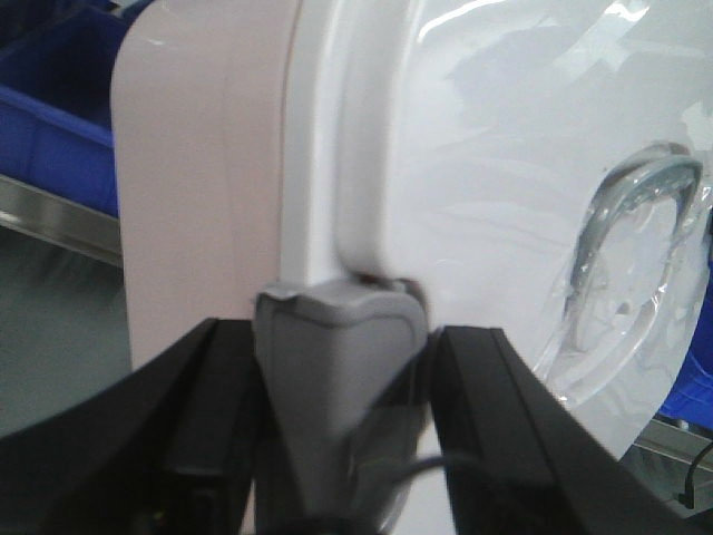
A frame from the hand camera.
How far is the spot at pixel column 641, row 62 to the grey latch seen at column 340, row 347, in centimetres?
About 12.6 centimetres
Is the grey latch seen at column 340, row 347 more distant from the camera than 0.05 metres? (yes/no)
Yes
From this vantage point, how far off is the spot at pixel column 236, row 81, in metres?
About 0.104 metres
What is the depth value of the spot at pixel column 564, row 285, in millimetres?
About 178 millimetres
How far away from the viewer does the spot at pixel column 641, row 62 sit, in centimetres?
About 15.6 centimetres
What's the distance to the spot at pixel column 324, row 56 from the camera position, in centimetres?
About 9.4 centimetres
